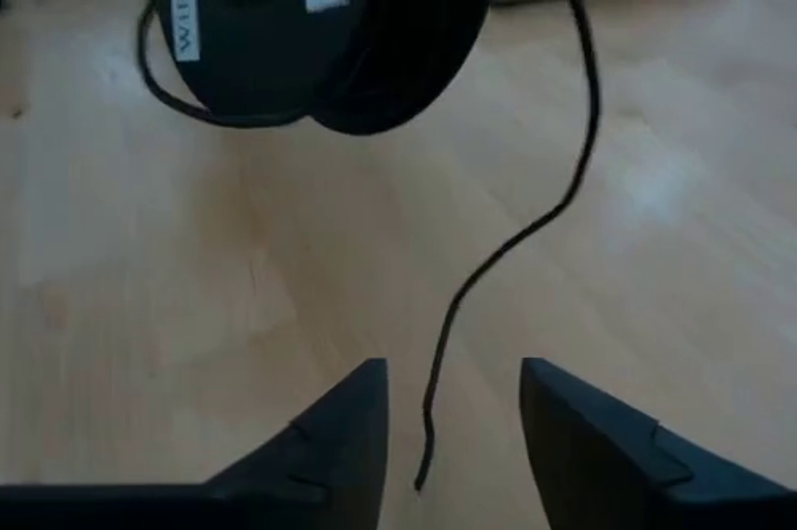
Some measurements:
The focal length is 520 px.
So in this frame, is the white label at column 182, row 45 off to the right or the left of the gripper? Left
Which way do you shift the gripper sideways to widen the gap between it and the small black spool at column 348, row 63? Right
